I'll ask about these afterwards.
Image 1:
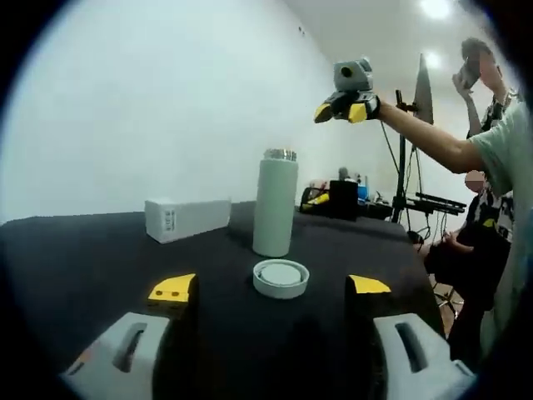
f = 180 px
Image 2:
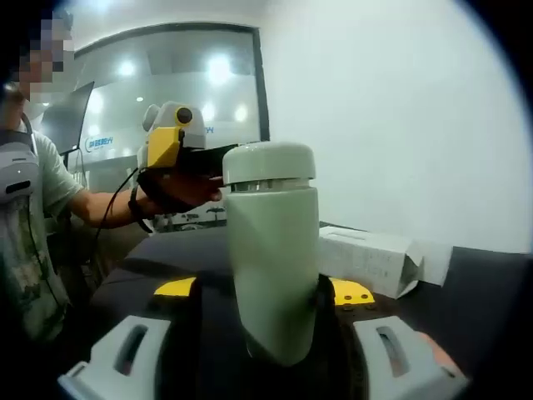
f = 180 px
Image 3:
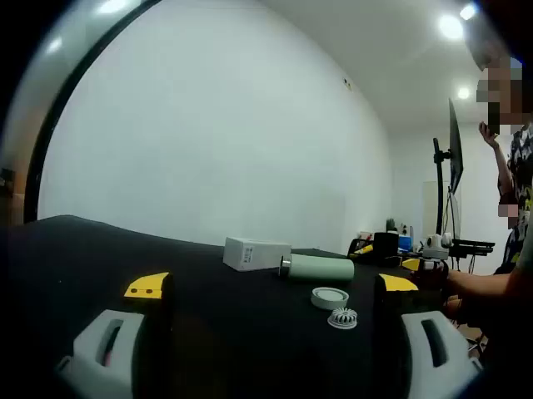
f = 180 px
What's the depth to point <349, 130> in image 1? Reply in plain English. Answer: Roughly 212.8cm from the viewpoint.
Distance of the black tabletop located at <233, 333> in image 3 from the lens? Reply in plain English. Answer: 14.1cm.
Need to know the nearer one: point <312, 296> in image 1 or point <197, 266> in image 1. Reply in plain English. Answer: Looks like point <312, 296> in image 1.
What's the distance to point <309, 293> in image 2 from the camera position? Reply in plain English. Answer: Looks like 9.8cm.
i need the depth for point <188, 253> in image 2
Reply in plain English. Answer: I'd say 41.6cm.
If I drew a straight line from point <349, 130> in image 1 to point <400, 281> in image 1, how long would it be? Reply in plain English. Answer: Estimated: 240.3cm.
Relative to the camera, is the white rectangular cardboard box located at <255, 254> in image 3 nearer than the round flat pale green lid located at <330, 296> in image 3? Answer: nope
